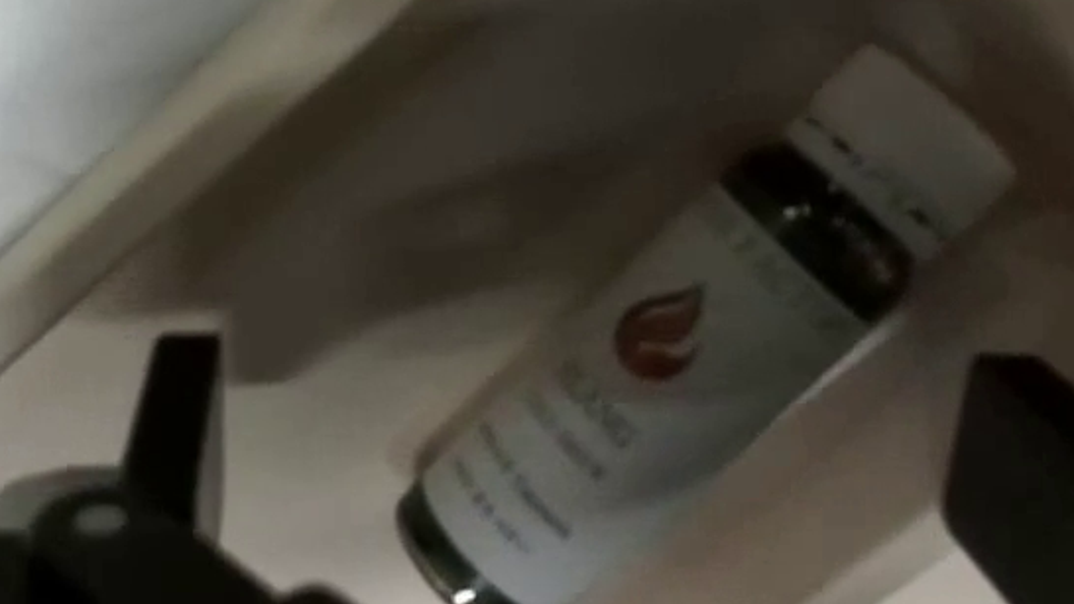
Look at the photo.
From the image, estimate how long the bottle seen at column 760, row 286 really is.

0.079 m

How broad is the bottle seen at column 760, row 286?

0.023 m

